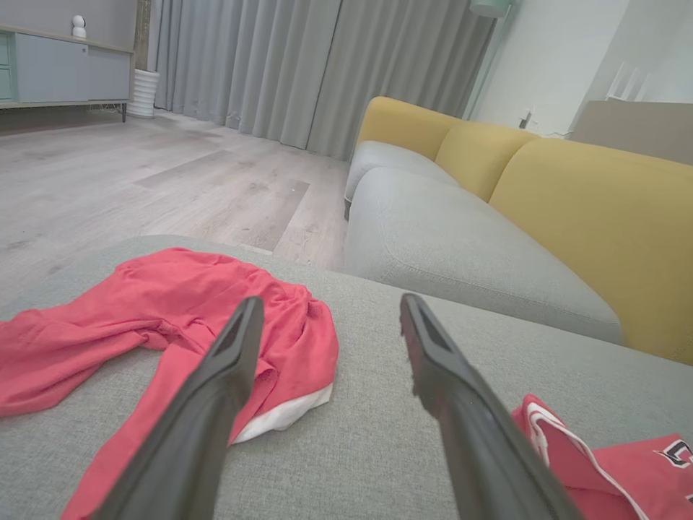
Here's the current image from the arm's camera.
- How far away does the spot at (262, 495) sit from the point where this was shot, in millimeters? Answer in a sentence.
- The distance between the lens and the spot at (262, 495) is 191 millimeters.
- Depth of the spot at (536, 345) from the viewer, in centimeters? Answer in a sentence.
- The distance from the camera to the spot at (536, 345) is 43.6 centimeters.
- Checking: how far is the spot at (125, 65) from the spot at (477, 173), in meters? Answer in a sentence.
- From the spot at (125, 65) to the spot at (477, 173) it is 2.554 meters.
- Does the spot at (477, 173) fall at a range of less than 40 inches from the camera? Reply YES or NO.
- NO.
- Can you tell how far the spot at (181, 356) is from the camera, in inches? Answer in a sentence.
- The spot at (181, 356) has a depth from the camera of 9.4 inches.
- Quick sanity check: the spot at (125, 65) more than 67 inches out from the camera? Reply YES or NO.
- YES.
